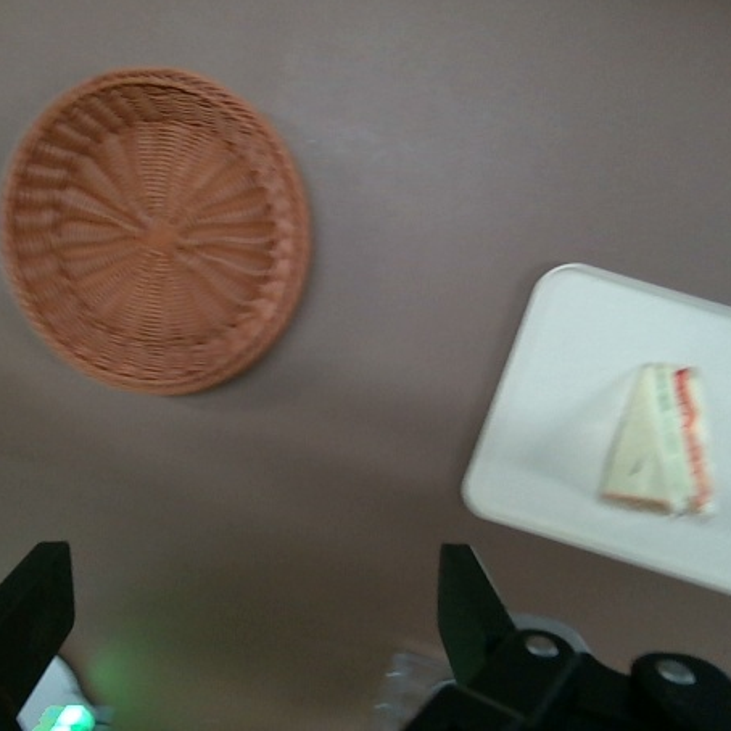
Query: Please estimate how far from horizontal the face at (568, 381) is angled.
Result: 1°
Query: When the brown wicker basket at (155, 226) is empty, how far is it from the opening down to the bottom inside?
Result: 1.7 in
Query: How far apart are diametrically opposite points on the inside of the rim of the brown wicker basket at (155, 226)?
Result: 10.8 in
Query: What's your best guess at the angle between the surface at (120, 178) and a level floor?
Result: 2°
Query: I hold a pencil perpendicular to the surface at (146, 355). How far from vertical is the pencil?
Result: 42°
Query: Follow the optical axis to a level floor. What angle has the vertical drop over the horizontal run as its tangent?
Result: 79°
